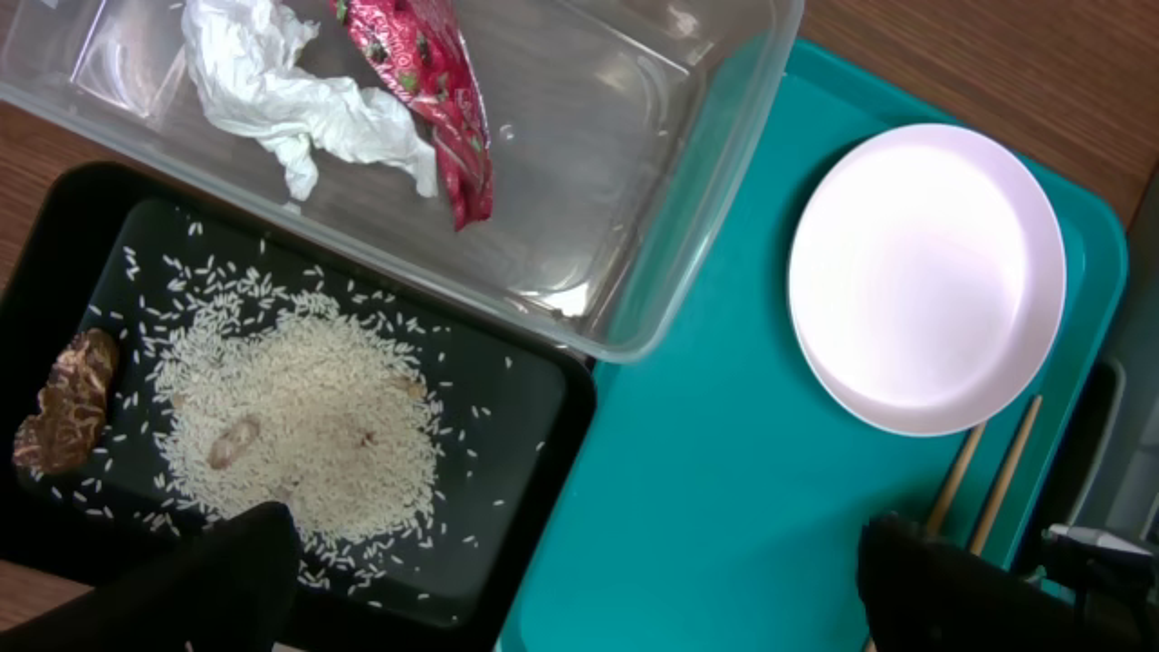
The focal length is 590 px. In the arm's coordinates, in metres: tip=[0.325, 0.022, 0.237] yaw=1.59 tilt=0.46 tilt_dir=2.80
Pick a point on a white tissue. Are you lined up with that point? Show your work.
White tissue: at (283, 107)
Going straight down, the gripper lands at: (507, 373)
Error right in the image ≈ -0.107 m
Error up in the image ≈ 0.128 m
Image right, in the arm's axes = (cos(yaw), sin(yaw)) = (cos(1.59), sin(1.59)) = (-0.019, 1.000)
Image up, in the arm's axes = (-sin(yaw), cos(yaw)) = (-1.000, -0.019)
Move = error right × image right + error up × image up = -0.107 × (-0.019, 1.000) + 0.128 × (-1.000, -0.019) = (-0.126, -0.109) m
Goal = tip + move = (0.325, 0.022) + (-0.126, -0.109) = (0.199, -0.087) m
Distance to move = √((-0.126)² + (-0.109)²) = 0.167 m
Lined up (within 0.02 m)? 0.167 ≥ 0.02, so no
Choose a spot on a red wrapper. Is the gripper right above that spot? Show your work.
Red wrapper: at (404, 29)
Going straight down, the gripper lands at: (507, 373)
Error right in the image ≈ -0.053 m
Error up in the image ≈ 0.170 m
Image right, in the arm's axes = (cos(yaw), sin(yaw)) = (cos(1.59), sin(1.59)) = (-0.019, 1.000)
Image up, in the arm's axes = (-sin(yaw), cos(yaw)) = (-1.000, -0.019)
Move = error right × image right + error up × image up = -0.053 × (-0.019, 1.000) + 0.170 × (-1.000, -0.019) = (-0.169, -0.056) m
Goal = tip + move = (0.325, 0.022) + (-0.169, -0.056) = (0.156, -0.034) m
Distance to move = √((-0.169)² + (-0.056)²) = 0.178 m
Lined up (within 0.02 m)? 0.178 ≥ 0.02, so no
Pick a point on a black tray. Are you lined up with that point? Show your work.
Black tray: at (111, 210)
Going straight down, the gripper lands at: (507, 373)
Error right in the image ≈ -0.198 m
Error up in the image ≈ 0.084 m
Image right, in the arm's axes = (cos(yaw), sin(yaw)) = (cos(1.59), sin(1.59)) = (-0.019, 1.000)
Image up, in the arm's axes = (-sin(yaw), cos(yaw)) = (-1.000, -0.019)
Move = error right × image right + error up × image up = -0.198 × (-0.019, 1.000) + 0.084 × (-1.000, -0.019) = (-0.080, -0.200) m
Goal = tip + move = (0.325, 0.022) + (-0.080, -0.200) = (0.245, -0.178) m
Distance to move = √((-0.080)² + (-0.200)²) = 0.215 m
Lined up (within 0.02 m)? 0.215 ≥ 0.02, so no
